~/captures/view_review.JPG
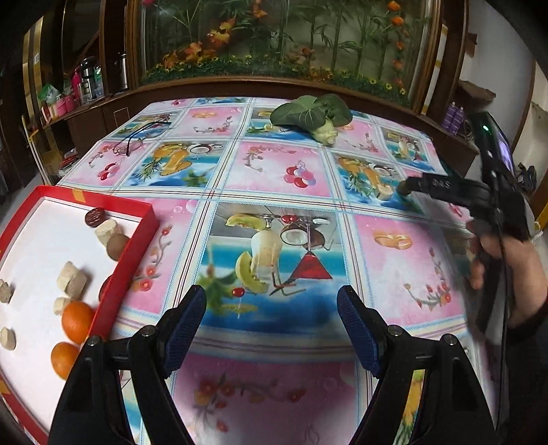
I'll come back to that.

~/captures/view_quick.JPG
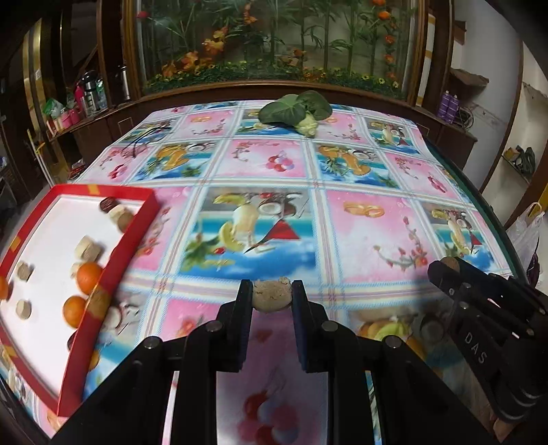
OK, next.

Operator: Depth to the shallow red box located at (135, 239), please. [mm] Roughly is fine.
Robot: 185 mm.
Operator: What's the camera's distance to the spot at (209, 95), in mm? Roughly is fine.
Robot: 1006 mm.
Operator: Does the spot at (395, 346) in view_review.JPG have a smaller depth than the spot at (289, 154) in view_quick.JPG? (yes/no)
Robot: Yes.
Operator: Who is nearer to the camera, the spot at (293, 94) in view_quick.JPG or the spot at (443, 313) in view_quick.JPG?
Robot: The spot at (443, 313) in view_quick.JPG.
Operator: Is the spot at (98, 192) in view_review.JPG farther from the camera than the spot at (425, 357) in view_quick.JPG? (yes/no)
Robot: Yes.
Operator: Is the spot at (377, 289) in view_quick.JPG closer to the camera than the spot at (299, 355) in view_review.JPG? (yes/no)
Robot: No.
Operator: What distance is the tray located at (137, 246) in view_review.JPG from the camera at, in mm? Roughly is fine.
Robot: 151 mm.
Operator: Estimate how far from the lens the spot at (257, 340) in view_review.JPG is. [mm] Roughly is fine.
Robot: 131 mm.
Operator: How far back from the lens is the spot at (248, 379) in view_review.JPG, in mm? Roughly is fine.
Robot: 112 mm.
